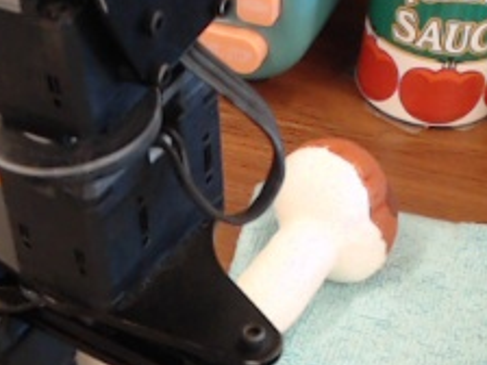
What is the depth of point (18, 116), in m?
0.265
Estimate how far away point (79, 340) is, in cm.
32.2
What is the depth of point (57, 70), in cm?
24.9
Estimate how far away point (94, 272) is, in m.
0.285
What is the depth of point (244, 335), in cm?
28.5
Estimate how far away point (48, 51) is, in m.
0.247
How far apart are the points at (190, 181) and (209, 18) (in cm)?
4.2
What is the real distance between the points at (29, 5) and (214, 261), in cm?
8.3
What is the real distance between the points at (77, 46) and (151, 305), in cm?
6.9
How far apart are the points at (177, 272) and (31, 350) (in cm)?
6.2
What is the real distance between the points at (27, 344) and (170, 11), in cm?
11.6
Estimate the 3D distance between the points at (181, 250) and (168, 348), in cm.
2.3
